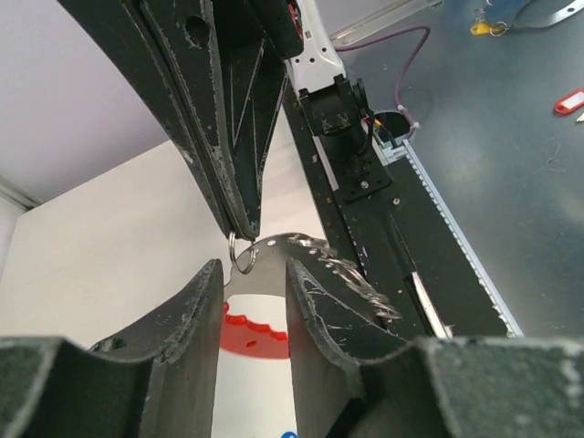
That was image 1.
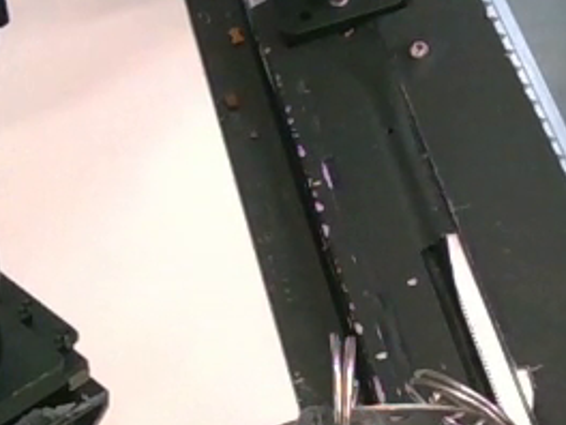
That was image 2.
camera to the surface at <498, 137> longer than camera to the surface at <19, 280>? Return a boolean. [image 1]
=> False
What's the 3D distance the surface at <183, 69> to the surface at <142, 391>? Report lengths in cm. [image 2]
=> 18.2cm
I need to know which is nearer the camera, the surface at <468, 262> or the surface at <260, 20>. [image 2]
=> The surface at <468, 262>
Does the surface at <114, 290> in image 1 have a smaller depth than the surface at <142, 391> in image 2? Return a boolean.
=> False
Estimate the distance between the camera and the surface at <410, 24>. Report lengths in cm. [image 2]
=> 49.6cm
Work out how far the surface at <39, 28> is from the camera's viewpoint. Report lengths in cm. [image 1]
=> 66.5cm
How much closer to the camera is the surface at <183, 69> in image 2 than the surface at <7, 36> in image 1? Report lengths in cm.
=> 14.8cm
